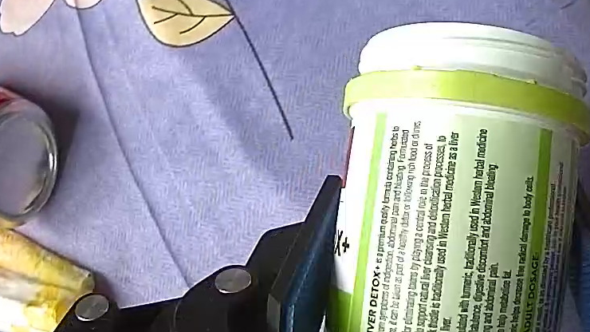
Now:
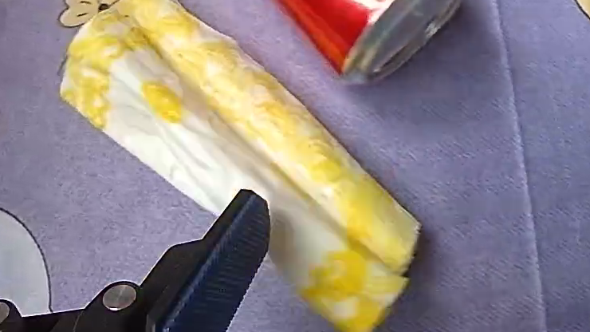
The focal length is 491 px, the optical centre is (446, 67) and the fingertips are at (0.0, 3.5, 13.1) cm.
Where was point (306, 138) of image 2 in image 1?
[20, 251]
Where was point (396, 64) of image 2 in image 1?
[46, 191]
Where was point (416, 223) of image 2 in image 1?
[88, 272]
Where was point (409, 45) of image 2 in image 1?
[39, 176]
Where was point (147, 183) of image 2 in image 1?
out of view
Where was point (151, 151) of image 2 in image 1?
out of view
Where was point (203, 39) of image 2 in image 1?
out of view
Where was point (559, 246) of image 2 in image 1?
[202, 267]
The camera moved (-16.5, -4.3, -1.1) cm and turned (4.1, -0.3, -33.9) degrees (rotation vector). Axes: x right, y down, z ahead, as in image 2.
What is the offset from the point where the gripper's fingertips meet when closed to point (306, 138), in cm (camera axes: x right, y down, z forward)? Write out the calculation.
Same point in image 1: (20, 251)
Lens distortion: too large to triangulate
Depth ≈ 14.0 cm
Right of the camera = (x − centre x) × depth ÷ focal length = (306 − 446) × 14.0 ÷ 491 = -4.0 cm
Down from the camera = (y − centre y) × depth ÷ focal length = (138 − 67) × 14.0 ÷ 491 = 2.0 cm
Offset = (right, down, depth) − fingertips = (-4.0, 2.0, 14.0) − (0.0, 3.5, 13.1) = (-4.0, -1.5, 0.9) cm
Between the fingers? maybe
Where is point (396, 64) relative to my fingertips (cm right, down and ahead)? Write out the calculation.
Same point in image 1: (46, 191)
Lens distortion: too large to triangulate
Depth ≈ 16.6 cm
Right of the camera = (x − centre x) × depth ÷ focal length = (396 − 446) × 16.6 ÷ 491 = -1.7 cm
Down from the camera = (y − centre y) × depth ÷ focal length = (64 − 67) × 16.6 ÷ 491 = -0.1 cm
Offset = (right, down, depth) − fingertips = (-1.7, -0.1, 16.6) − (0.0, 3.5, 13.1) = (-1.7, -3.6, 3.5) cm
Between the fingers? no
